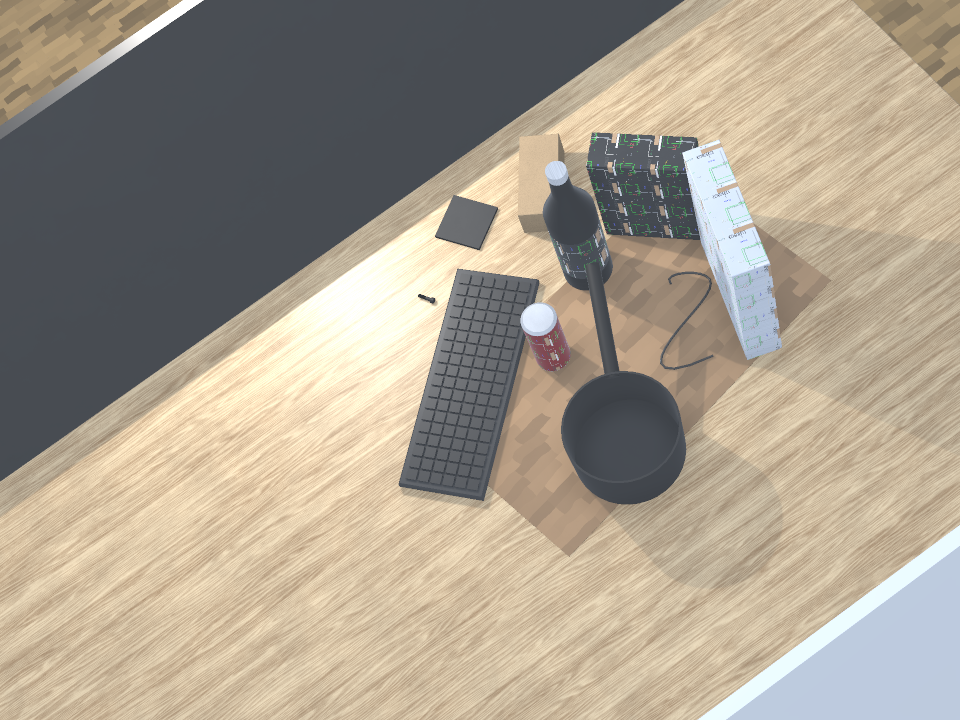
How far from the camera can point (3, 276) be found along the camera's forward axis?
290.0 centimetres

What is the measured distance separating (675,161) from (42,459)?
1.078 metres

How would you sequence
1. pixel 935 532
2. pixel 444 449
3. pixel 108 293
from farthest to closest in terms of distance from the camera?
1. pixel 108 293
2. pixel 444 449
3. pixel 935 532

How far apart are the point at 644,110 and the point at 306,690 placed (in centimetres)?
103.7

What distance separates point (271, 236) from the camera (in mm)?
3226

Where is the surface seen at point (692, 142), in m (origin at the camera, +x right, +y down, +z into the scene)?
(0.302, -0.309, 2.741)

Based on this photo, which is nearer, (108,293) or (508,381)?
(508,381)

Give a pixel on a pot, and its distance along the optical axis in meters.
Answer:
[622, 423], 2.812 meters

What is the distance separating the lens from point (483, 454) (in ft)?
9.273

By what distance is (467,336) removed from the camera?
2911 millimetres

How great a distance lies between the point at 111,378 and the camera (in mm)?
3264

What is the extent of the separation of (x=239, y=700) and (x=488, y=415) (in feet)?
1.792

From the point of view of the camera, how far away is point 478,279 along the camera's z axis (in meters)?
2.943

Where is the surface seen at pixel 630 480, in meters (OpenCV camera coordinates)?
(0.209, 0.167, 2.676)

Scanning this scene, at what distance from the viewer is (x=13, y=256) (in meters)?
2.879

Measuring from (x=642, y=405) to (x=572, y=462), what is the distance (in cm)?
17.2

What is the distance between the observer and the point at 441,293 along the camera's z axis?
9.730 ft

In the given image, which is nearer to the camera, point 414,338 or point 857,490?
point 857,490

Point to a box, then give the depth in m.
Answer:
(733, 249), 2.589 m
